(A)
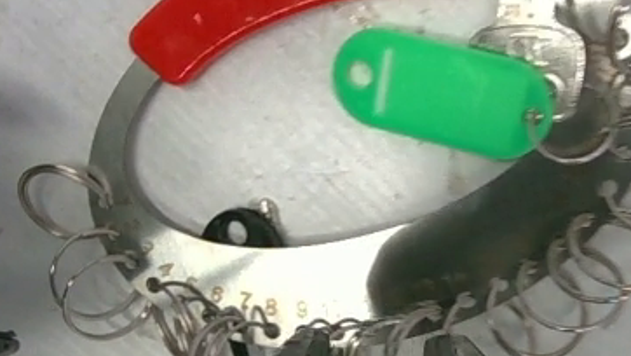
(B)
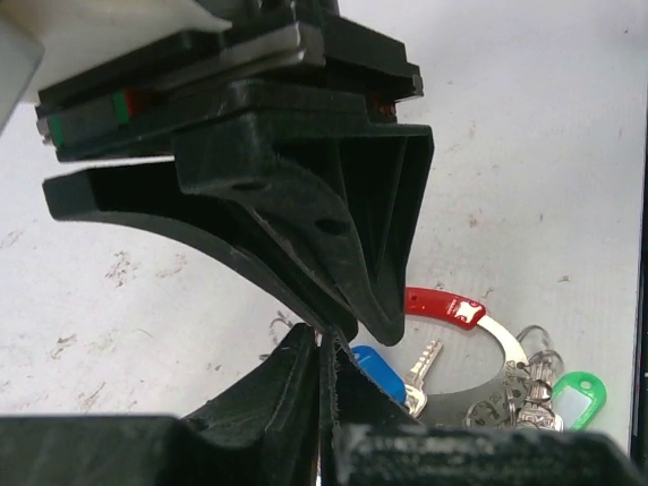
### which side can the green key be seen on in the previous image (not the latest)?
Right.

